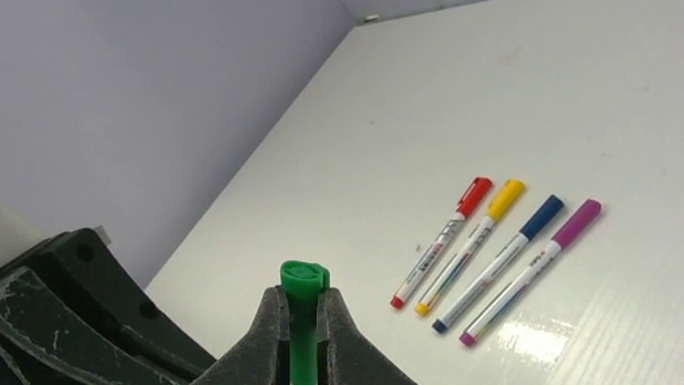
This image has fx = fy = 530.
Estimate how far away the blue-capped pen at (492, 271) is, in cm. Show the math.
Physical size ≈ 13.7 cm
Opposite edges: (438, 330), (559, 199)
Size in pixels = √((559 - 438)² + (330 - 199)²) = 178 px
Depth = focal length · physical size / size in pixels = 530 · 13.7 / 178 = 40.8 cm
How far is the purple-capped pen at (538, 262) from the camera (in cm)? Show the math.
Physical size ≈ 14.2 cm
Opposite edges: (463, 342), (597, 201)
Size in pixels = √((597 - 463)² + (342 - 201)²) = 195 px
Depth = focal length · physical size / size in pixels = 530 · 14.2 / 195 = 38.6 cm
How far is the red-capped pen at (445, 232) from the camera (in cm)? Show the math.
Physical size ≈ 14.1 cm
Opposite edges: (393, 304), (486, 178)
Size in pixels = √((486 - 393)² + (304 - 178)²) = 157 px
Depth = focal length · physical size / size in pixels = 530 · 14.1 / 157 = 47.6 cm
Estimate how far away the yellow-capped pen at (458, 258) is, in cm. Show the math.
Physical size ≈ 14.0 cm
Opposite edges: (418, 311), (519, 180)
Size in pixels = √((519 - 418)² + (311 - 180)²) = 165 px
Depth = focal length · physical size / size in pixels = 530 · 14.0 / 165 = 45.0 cm
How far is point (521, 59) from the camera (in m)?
0.554
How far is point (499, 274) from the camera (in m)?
0.408
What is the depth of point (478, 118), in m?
0.539
